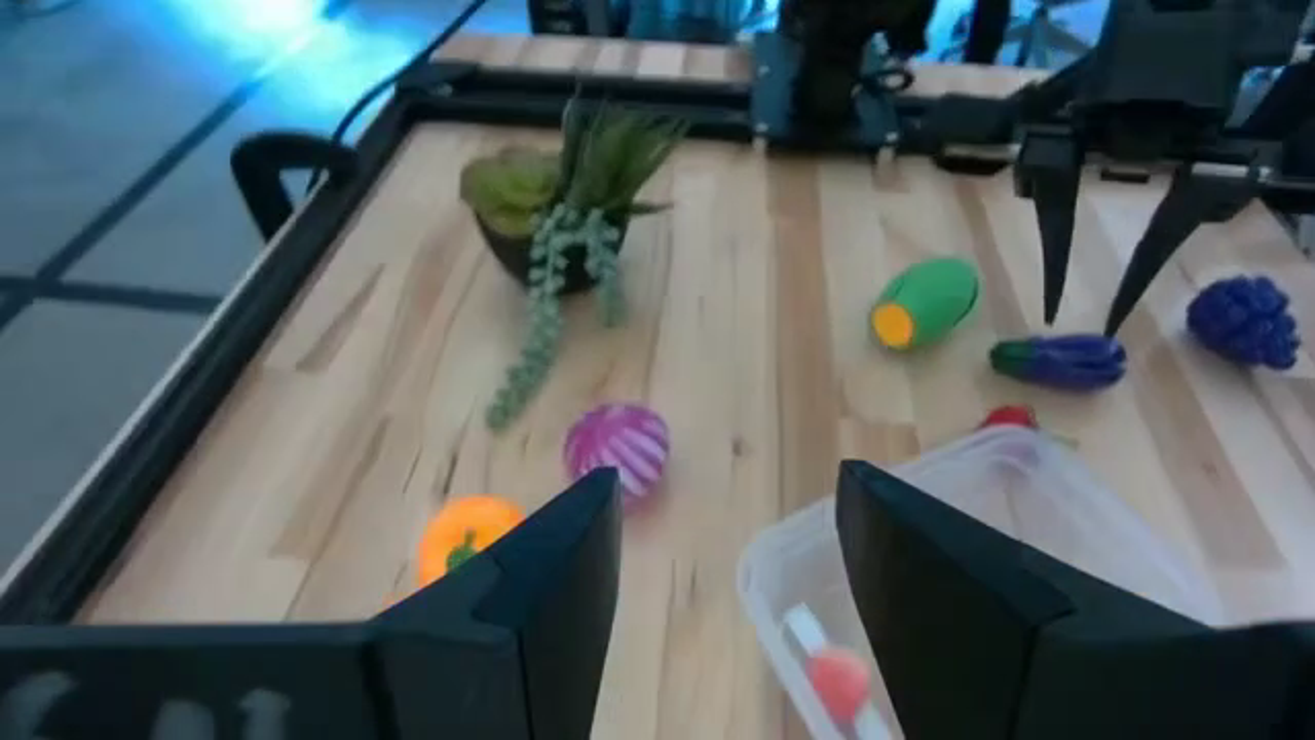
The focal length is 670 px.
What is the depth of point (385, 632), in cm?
3.7
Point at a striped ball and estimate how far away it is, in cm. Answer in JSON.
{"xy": [619, 438], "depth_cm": 32.2}
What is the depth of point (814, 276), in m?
0.473
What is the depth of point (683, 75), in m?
0.663
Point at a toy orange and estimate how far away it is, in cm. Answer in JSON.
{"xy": [467, 525], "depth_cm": 28.9}
